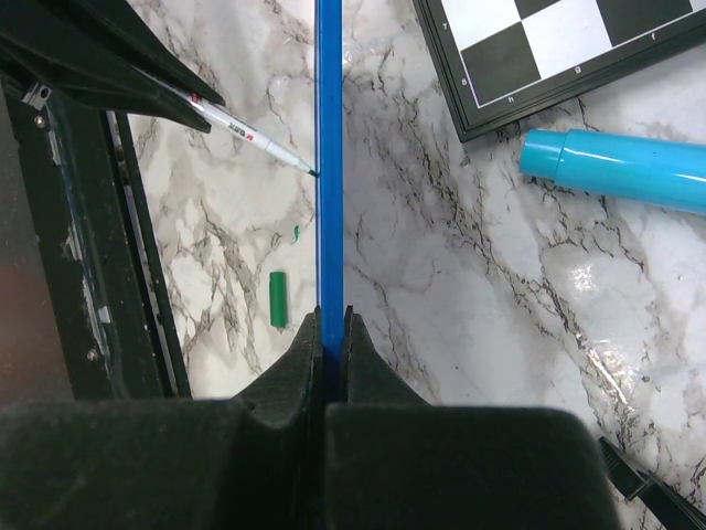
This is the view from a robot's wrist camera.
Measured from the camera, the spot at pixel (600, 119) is 9.6 inches away.
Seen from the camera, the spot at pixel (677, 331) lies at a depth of 9.3 inches.
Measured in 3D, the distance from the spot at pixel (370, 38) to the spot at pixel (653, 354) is 10.5 inches.
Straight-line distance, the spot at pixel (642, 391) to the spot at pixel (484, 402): 3.5 inches.
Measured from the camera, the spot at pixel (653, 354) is 9.5 inches away.
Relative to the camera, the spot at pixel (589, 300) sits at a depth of 10.0 inches.
